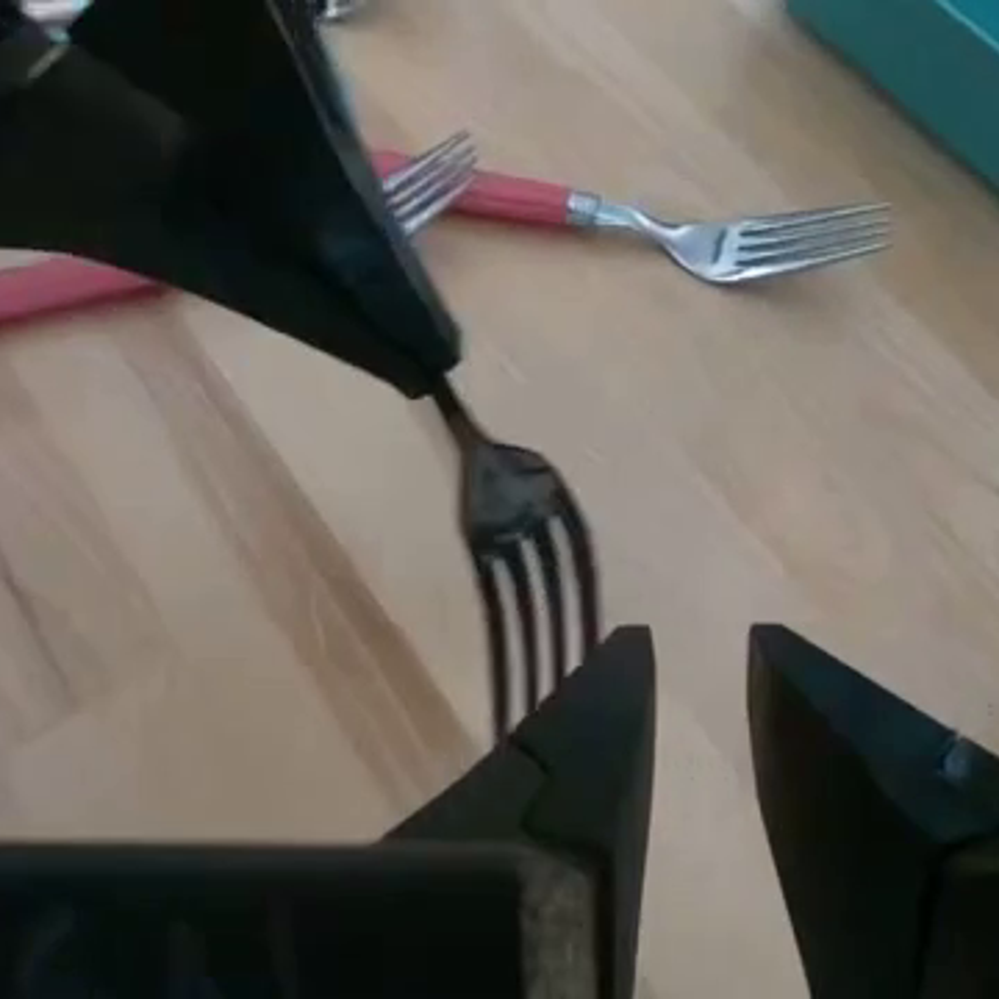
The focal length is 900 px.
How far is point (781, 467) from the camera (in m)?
0.257
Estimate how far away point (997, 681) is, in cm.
23.3
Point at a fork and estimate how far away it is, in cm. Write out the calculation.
Pixel: (756, 248)
Edges: (508, 220), (878, 250)
Size in the image = √((878 − 508)² + (250 − 220)²) = 371 px
Real size ≈ 12.1 cm
Depth = focal length × real size ÷ size in the image = 900 × 12.1 ÷ 371 = 29.4 cm
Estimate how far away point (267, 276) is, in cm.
13.6
